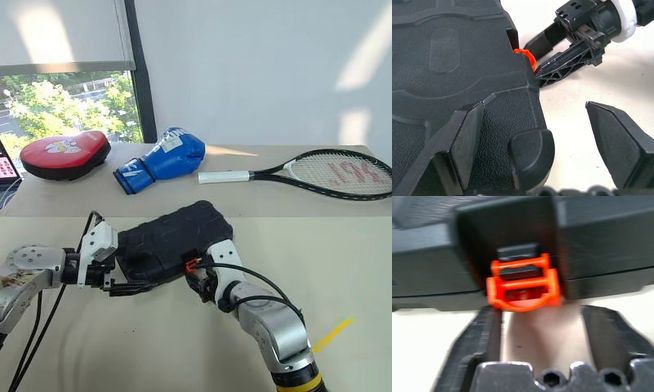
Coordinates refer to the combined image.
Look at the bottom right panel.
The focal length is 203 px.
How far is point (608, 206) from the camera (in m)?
0.065
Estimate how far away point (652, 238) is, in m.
0.074
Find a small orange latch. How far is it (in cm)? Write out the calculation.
Location: (523, 282)
Opposite edges: (518, 260), (526, 310)
Span in the image = √((526 − 518)² + (310 − 260)²) = 51 px
Actual span ≈ 2.3 cm
Distance from the camera = focal length × actual span / span in the image = 203 × 2.3 / 51 = 9.2 cm
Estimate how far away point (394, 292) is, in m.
0.104
